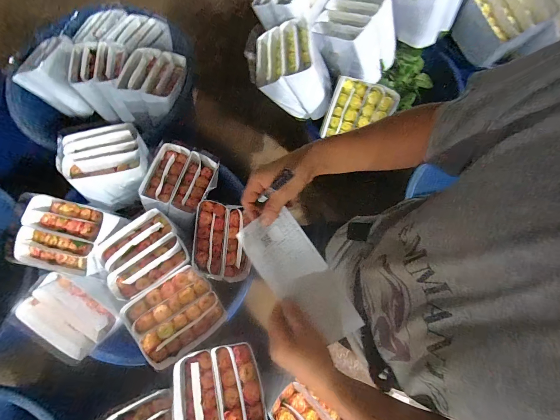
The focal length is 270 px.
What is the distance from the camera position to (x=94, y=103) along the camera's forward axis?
97.5 centimetres

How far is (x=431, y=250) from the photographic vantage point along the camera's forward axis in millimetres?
265

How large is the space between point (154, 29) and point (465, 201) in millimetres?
1250

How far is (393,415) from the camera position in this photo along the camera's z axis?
1.046 ft

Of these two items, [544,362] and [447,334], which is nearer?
[544,362]

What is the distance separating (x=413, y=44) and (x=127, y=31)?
41.87 inches

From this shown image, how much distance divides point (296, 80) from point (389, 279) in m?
0.623

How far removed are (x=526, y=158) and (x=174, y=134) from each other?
1346 mm

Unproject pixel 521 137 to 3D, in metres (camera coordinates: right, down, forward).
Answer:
(0.197, -0.059, 0.218)

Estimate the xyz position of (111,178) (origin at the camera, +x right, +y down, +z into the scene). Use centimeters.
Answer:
(-46.7, -8.8, 74.2)

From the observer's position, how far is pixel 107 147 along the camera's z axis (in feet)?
2.461

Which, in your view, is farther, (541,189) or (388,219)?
(388,219)

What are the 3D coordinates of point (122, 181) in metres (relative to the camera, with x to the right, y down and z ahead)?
(-0.448, -0.081, 0.760)

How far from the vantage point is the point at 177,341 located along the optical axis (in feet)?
2.270

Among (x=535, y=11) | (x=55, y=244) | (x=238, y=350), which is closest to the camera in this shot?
(x=238, y=350)

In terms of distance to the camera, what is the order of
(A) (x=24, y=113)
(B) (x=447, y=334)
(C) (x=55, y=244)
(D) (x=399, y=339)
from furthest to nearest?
(A) (x=24, y=113)
(C) (x=55, y=244)
(D) (x=399, y=339)
(B) (x=447, y=334)

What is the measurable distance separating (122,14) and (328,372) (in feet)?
4.437

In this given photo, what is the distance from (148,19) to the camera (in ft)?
3.407

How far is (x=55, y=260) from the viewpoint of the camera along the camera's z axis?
716 mm

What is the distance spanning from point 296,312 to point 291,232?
11.5 cm

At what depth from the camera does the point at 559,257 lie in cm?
17.2

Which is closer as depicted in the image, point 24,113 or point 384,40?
point 384,40

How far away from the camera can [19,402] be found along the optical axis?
71.6cm
